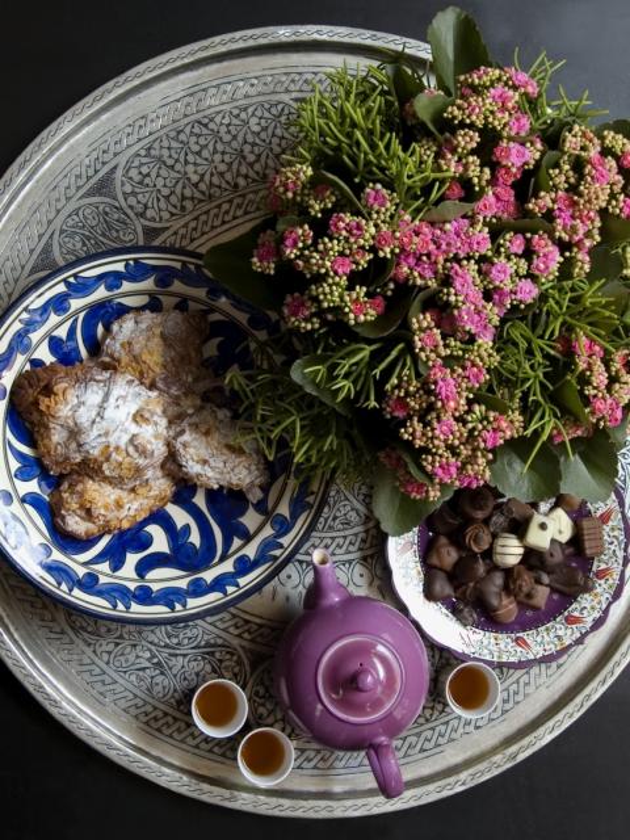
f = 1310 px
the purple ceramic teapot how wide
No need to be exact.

133 mm.

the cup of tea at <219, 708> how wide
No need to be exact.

52 mm.

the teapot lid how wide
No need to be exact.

77 mm.

